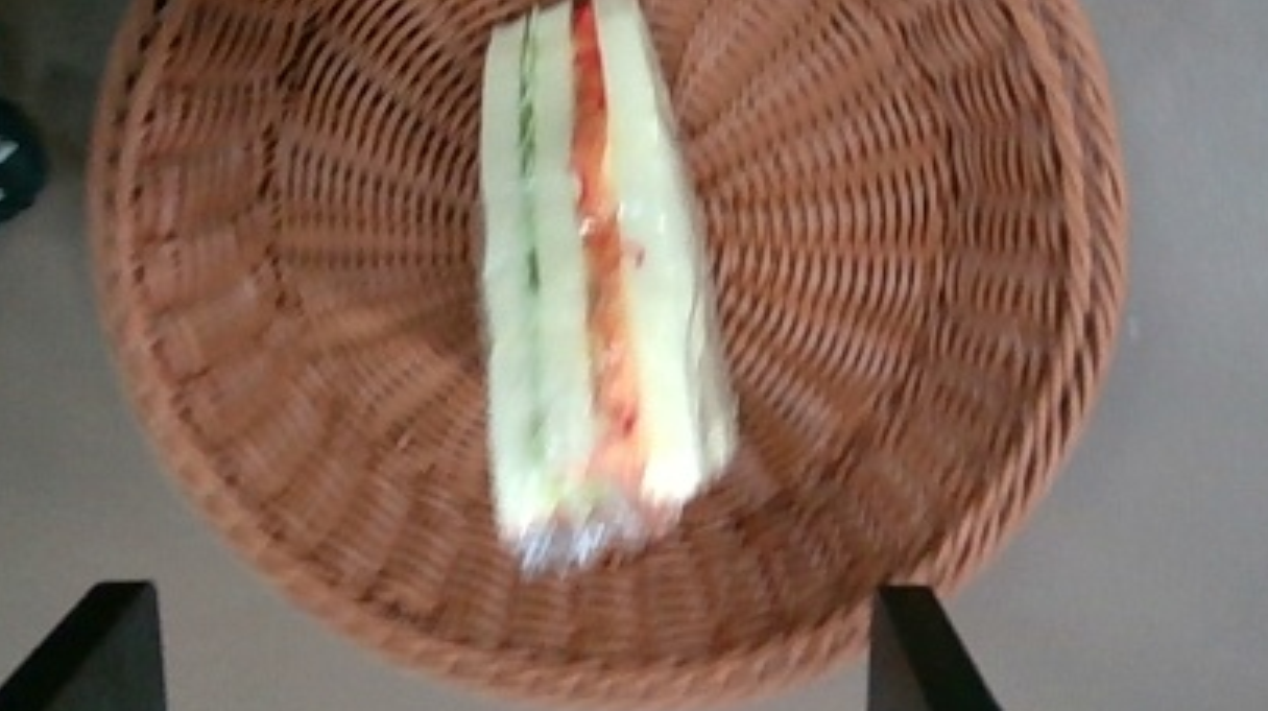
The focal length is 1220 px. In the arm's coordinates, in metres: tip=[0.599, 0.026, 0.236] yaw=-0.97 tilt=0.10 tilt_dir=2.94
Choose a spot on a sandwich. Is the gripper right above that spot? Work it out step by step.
Sandwich: pixel (602, 274)
Spot straight below the gripper: (603, 296)
Offset right in the picture ~ 0.000 m
Offset up in the picture ~ 0.005 m
Picture right, in the arm's axes = (cos(yaw), sin(yaw)) = (cos(-0.97), sin(-0.97)) = (0.565, -0.825)
Picture up, in the arm's axes = (-sin(yaw), cos(yaw)) = (0.825, 0.565)
Move = offset right * picture right + offset up * picture up = 0.000 * (0.565, -0.825) + 0.005 * (0.825, 0.565) = (0.004, 0.003) m
New position = tip + move = (0.599, 0.026) + (0.004, 0.003) = (0.603, 0.029) m
Distance to move = sqrt(0.004**2 + 0.003**2) = 0.005 m
Lined up (within 0.02 m)? 0.005 < 0.02, so yes
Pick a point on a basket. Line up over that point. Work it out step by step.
Basket: pixel (922, 10)
Spot straight below the gripper: (603, 296)
Offset right in the picture ~ 0.087 m
Offset up in the picture ~ 0.064 m
Picture right, in the arm's axes = (cos(yaw), sin(yaw)) = (cos(-0.97), sin(-0.97)) = (0.565, -0.825)
Picture up, in the arm's axes = (-sin(yaw), cos(yaw)) = (0.825, 0.565)
Move = offset right * picture right + offset up * picture up = 0.087 * (0.565, -0.825) + 0.064 * (0.825, 0.565) = (0.102, -0.036) m
New position = tip + move = (0.599, 0.026) + (0.102, -0.036) = (0.701, -0.010) m
Distance to move = sqrt(0.102**2 + (-0.036)**2) = 0.108 m
Already lined up (within 0.02 m)? 0.108 >= 0.02, so no
